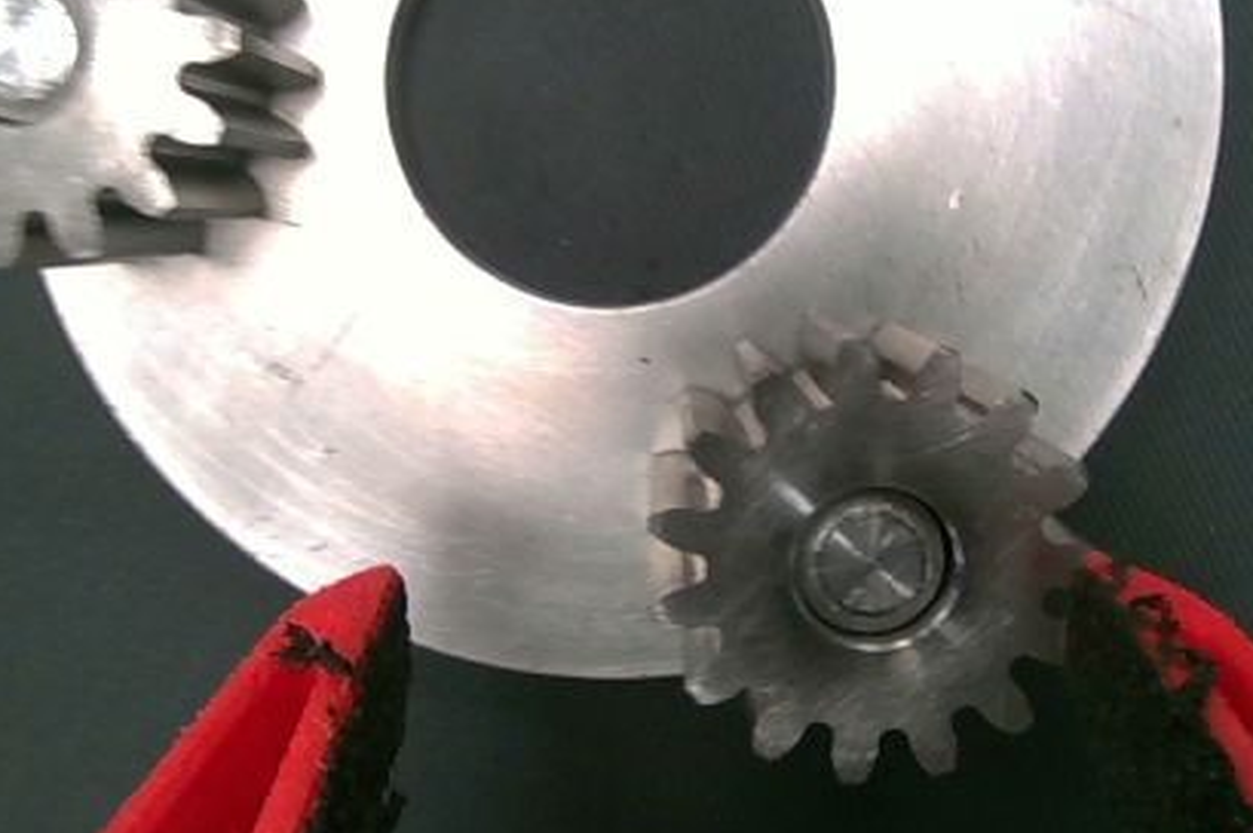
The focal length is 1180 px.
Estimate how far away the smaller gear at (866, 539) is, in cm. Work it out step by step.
Physical size ≈ 3.9 cm
Endpoints: (857, 779), (874, 336)
Apparent size = sqrt((874 - 857)^2 + (779 - 336)^2) = 443 px
Depth = focal length * physical size / apparent size = 1180 * 3.9 / 443 = 10.4 cm
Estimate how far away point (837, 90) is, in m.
0.131
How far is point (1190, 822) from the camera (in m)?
0.075
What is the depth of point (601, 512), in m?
0.133
